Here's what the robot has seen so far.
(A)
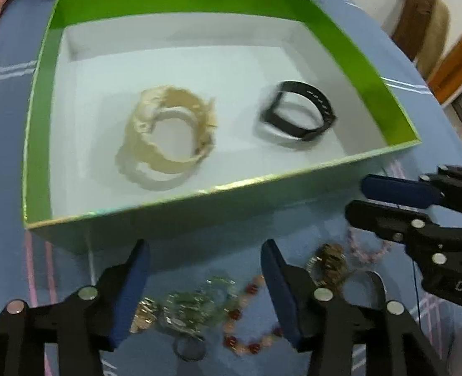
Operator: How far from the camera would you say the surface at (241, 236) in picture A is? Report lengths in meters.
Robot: About 0.181 m.
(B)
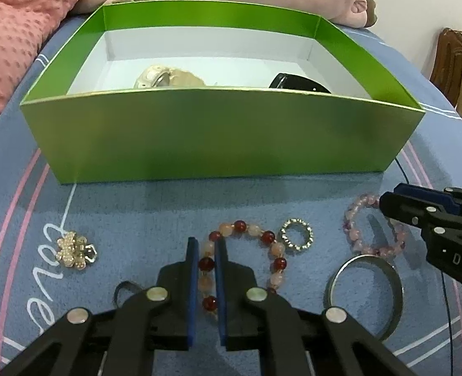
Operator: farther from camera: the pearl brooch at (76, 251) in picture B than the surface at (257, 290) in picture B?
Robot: yep
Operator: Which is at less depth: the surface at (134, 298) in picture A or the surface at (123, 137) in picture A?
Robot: Looks like the surface at (134, 298) in picture A.
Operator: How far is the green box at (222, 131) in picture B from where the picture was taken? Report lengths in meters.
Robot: It's about 0.143 m away.
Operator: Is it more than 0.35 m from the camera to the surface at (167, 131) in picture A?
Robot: nope
